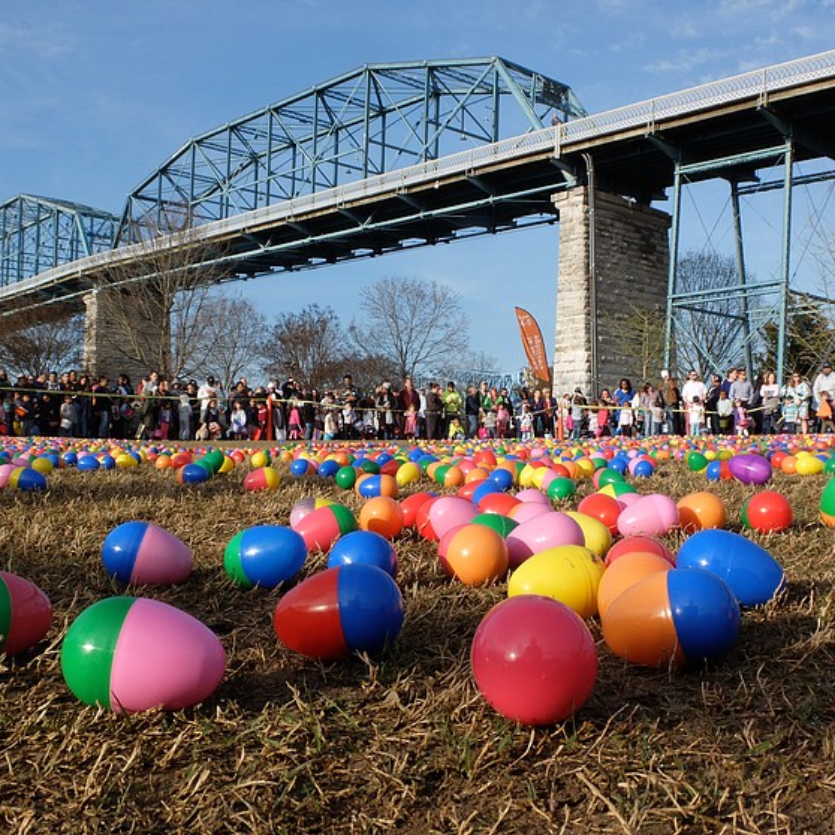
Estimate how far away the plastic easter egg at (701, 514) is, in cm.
435.9
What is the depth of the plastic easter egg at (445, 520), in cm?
417.2
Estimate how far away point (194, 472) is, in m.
7.000
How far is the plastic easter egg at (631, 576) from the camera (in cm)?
264.8
